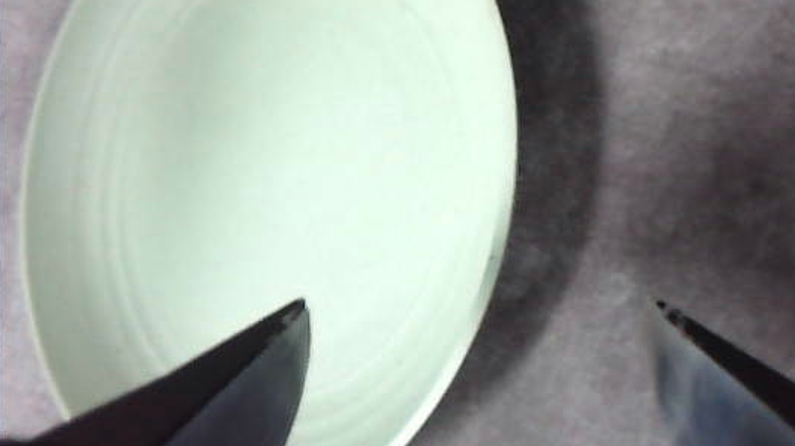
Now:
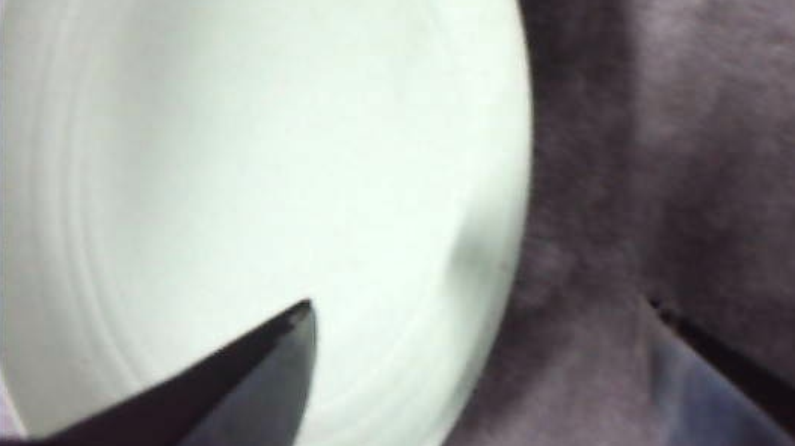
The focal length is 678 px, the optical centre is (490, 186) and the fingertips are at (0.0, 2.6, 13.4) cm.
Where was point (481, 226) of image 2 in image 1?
[475, 231]
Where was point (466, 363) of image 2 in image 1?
[459, 344]
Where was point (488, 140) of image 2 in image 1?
[481, 158]
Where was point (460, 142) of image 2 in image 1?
[458, 159]
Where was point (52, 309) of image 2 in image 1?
[88, 305]
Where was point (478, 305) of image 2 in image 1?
[470, 294]
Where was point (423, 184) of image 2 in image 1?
[425, 195]
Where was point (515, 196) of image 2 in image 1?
[502, 202]
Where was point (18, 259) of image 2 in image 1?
[59, 261]
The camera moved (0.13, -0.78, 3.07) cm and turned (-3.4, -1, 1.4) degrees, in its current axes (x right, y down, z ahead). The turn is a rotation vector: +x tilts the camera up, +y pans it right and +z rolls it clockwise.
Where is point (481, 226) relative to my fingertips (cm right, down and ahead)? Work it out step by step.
In image 1: (475, 231)
Lens distortion: small
Without the rotation = (475, 231) rotated by (3.4, 1, -1.4) degrees = (487, 191)
Parallax in y = 191 - 226 = -35 px
Pixels from centre = 191 - 186 = 5 px
Depth = (focal length · move down - pixels from centre · move ahead) / parallax = (678 · (-0.78) - 5 · 3.07) / (-35) = (-528.84 - 15.35) / (-35) = -544.19 / (-35) = 15.5 cm
Right of the camera = (x - centre x) · depth / focal length = (481 - 490) · 15.5 / 678 = -0.2 cm
Down from the camera = (y - centre y) · depth / focal length = (226 - 186) · 15.5 / 678 = 0.9 cm
From the fingertips = (right, down, depth) - fingertips = (-0.2, 0.9, 15.5) - (0.0, 2.6, 13.4) = (-0.2, -1.7, 2.1) cm
Between the fingers? no
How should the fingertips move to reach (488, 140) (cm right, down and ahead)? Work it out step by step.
In image 1: (481, 158)
Lens distortion: small
Without the rotation = (481, 158) rotated by (3.4, 1, -1.4) degrees = (492, 118)
Parallax in y = 118 - 140 = -22 px
Pixels from centre = 118 - 186 = -68 px
Depth = (focal length · move down - pixels from centre · move ahead) / parallax = (678 · (-0.78) - (-68) · 3.07) / (-22) = (-528.84 - (-208.76)) / (-22) = -320.08 / (-22) = 14.5 cm
Right of the camera = (x - centre x) · depth / focal length = (488 - 490) · 14.5 / 678 = 0.0 cm
Down from the camera = (y - centre y) · depth / focal length = (140 - 186) · 14.5 / 678 = -1.0 cm
From the fingertips = (right, down, depth) - fingertips = (0.0, -1.0, 14.5) - (0.0, 2.6, 13.4) = (0.0, -3.6, 1.1) cm
Between the fingers? no
